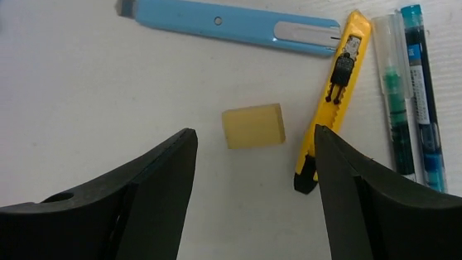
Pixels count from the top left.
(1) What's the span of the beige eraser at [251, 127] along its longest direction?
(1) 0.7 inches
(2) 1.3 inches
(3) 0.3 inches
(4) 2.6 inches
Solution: (2) 1.3 inches
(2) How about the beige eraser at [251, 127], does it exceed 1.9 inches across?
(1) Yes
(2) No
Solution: (2) No
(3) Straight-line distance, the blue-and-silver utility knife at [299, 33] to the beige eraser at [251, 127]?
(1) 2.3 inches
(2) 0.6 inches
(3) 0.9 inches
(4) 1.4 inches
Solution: (1) 2.3 inches
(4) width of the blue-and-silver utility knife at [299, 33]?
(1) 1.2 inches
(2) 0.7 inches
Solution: (2) 0.7 inches
